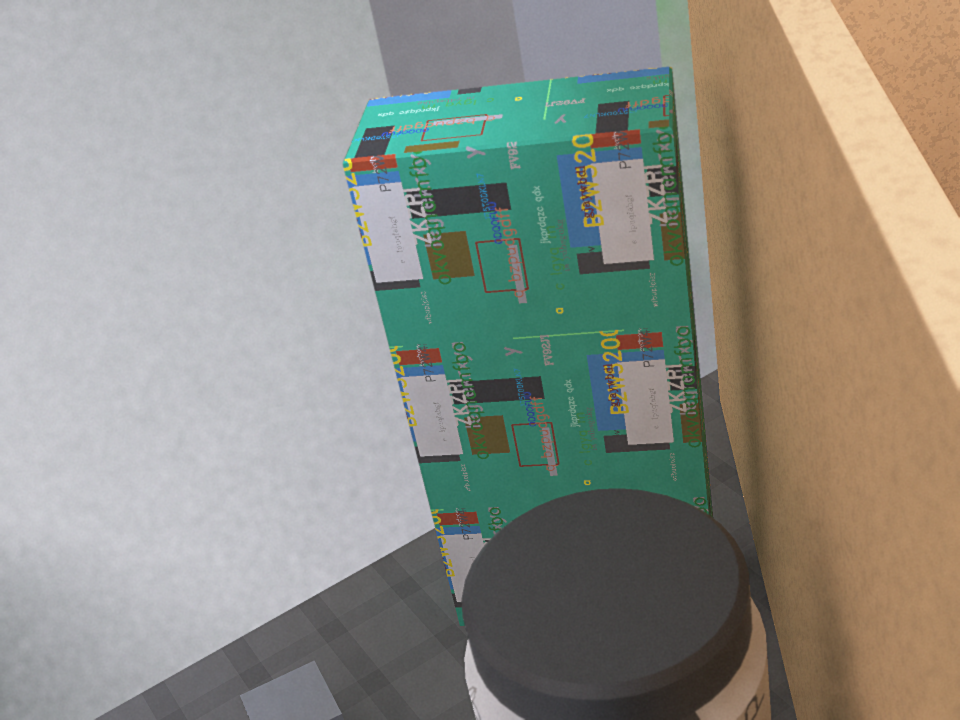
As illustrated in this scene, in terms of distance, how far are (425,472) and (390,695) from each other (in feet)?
0.247

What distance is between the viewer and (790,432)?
1.020ft

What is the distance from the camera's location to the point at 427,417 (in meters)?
0.386

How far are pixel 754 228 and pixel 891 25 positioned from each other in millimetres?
127

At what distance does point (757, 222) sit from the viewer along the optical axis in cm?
31.9

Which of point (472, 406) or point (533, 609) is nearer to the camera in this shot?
point (533, 609)

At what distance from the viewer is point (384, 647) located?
1.430ft

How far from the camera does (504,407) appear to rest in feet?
1.248

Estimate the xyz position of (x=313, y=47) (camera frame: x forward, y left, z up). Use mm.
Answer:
(3158, 394, 739)

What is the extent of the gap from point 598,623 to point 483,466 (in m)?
0.136

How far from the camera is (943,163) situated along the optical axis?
440 mm

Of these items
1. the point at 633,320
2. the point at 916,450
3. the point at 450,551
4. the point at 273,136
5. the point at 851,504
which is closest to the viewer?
the point at 916,450

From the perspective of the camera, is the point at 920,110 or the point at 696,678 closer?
the point at 696,678

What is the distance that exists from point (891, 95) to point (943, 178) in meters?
0.037

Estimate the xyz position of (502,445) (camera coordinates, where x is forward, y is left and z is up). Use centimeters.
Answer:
(38.9, -0.7, -2.5)

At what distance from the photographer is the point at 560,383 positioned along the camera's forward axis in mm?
373

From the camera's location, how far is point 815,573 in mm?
301
